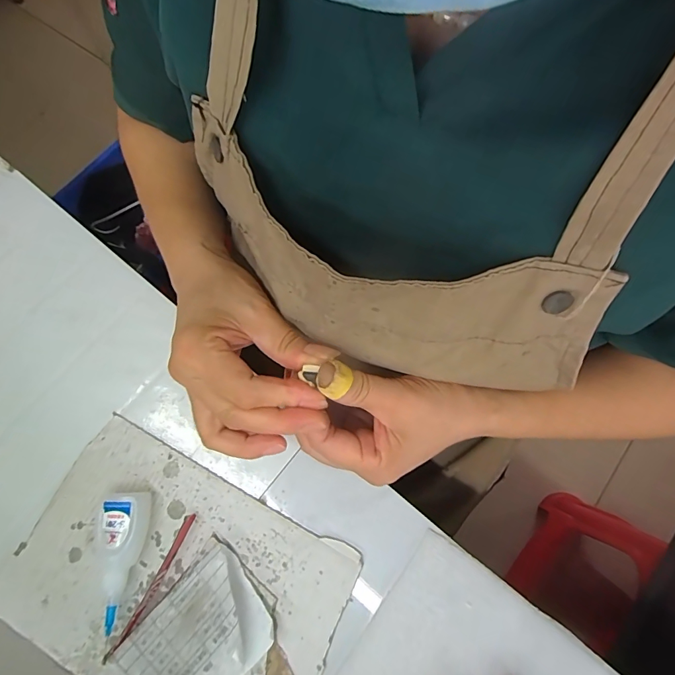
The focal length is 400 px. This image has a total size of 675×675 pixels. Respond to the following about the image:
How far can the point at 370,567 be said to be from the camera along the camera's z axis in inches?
11.20

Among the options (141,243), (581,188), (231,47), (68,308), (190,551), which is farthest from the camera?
(141,243)

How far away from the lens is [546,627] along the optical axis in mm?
266

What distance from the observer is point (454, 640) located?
0.268m

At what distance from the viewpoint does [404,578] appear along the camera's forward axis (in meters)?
0.282

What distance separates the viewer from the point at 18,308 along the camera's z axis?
0.355 metres

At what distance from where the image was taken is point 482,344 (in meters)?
0.201

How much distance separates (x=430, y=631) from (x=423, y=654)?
1.5cm

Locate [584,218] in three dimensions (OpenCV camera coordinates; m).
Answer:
(0.098, -0.047, 0.157)

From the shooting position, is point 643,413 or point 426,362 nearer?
point 426,362

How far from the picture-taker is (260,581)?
0.284 metres

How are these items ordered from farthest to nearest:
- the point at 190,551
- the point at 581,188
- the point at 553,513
1. the point at 553,513
2. the point at 190,551
3. the point at 581,188

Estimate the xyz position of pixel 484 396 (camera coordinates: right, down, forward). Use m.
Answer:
(0.092, 0.037, 0.247)

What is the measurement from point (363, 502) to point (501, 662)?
0.133 metres

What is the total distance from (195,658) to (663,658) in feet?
1.751

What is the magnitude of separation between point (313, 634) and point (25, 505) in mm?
241

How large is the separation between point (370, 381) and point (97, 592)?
0.259 m

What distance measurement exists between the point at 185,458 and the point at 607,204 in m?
0.310

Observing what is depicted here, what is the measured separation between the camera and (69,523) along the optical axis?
0.301 m

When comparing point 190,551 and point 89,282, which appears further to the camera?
point 89,282

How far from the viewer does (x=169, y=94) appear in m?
0.278

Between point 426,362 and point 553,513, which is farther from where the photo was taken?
point 553,513

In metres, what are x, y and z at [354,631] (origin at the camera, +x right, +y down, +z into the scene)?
(0.012, 0.204, 0.275)
